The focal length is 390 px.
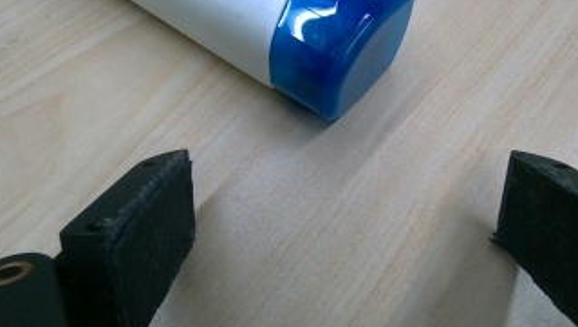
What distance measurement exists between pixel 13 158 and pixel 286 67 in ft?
0.280

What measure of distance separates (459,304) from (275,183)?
0.057m

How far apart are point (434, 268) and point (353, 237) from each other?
0.072ft

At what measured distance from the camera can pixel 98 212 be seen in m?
0.067

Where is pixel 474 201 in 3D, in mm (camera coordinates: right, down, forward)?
(52, 11, 107)

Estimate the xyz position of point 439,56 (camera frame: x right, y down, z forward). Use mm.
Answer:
(51, -36, 129)

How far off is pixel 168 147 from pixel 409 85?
7.7 centimetres

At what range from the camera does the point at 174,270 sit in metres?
0.081

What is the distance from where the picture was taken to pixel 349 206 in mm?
108

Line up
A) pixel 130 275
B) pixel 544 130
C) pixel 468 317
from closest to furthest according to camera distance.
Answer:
pixel 130 275 < pixel 468 317 < pixel 544 130

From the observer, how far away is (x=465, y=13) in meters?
0.137

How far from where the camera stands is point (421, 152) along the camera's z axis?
0.373 ft

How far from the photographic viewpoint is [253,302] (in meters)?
0.099

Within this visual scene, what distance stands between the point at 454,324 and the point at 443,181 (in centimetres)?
3.7

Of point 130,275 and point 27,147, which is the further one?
point 27,147

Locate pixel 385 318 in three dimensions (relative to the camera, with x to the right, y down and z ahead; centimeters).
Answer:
(2.4, 3.8, 9.5)

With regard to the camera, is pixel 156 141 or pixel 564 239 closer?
pixel 564 239

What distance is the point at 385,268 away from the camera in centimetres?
10.0

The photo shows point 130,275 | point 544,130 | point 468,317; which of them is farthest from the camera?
point 544,130

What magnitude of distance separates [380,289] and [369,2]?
0.071 metres

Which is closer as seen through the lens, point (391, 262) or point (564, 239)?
point (564, 239)

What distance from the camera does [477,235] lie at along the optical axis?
0.337 ft

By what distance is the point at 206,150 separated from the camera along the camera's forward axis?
0.118 metres
